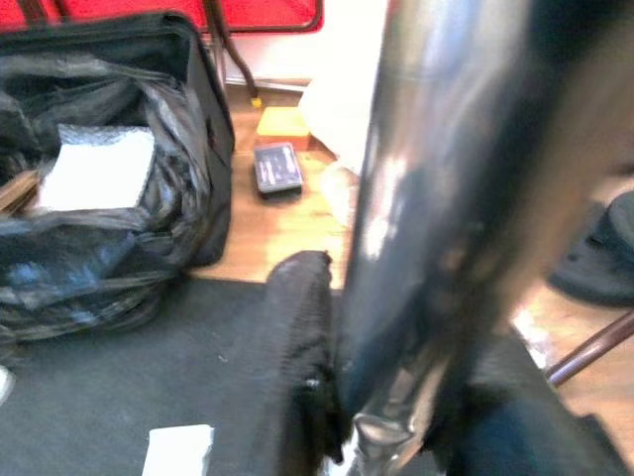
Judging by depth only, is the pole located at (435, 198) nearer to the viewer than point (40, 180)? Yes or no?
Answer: yes
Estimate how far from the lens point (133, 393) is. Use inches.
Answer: That's 21 in.
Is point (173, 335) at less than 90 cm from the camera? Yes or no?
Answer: yes
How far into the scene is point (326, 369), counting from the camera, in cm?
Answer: 6 cm from the camera.
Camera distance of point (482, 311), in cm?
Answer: It's about 5 cm away.
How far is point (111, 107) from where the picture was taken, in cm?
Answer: Roughly 63 cm from the viewpoint.
